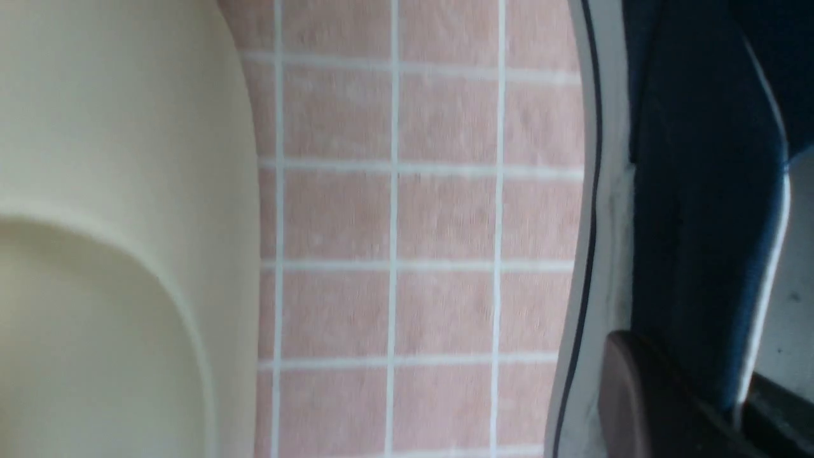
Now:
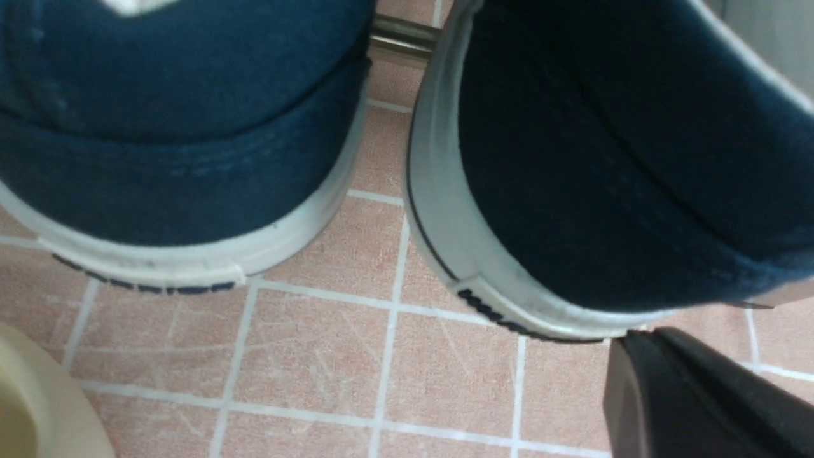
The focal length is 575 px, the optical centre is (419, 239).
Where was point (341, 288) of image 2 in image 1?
out of view
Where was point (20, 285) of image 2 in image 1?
out of view
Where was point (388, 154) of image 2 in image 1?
out of view
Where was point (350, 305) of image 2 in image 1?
out of view
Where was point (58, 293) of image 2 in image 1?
out of view
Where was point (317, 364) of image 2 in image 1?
out of view
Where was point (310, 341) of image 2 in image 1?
out of view
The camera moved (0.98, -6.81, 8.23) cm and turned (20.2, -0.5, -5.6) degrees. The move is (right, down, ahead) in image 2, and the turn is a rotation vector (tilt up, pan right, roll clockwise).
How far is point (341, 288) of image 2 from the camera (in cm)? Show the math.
In image 1: out of view, so can't triangulate
Depth by eye ≈ 20.0 cm
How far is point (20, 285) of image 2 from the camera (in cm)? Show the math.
In image 1: out of view, so can't triangulate
Depth by eye ≈ 17.8 cm
